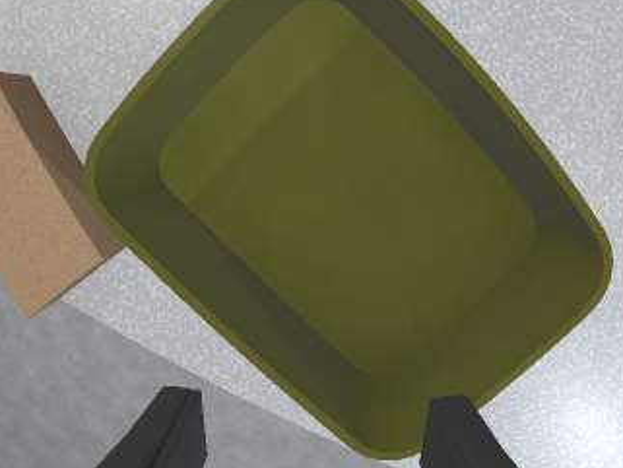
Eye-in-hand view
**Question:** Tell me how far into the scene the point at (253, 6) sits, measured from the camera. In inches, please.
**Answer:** The camera is 7.8 in from the point at (253, 6).

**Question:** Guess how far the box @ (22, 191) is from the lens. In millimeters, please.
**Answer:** It's roughly 234 mm from the lens.

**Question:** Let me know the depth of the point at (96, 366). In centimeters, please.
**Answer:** Depth: 106.3 cm.

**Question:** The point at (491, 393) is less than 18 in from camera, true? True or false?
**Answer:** true

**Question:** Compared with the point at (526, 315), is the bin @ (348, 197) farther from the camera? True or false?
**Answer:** true

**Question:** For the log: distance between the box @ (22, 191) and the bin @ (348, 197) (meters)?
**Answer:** 0.188 m

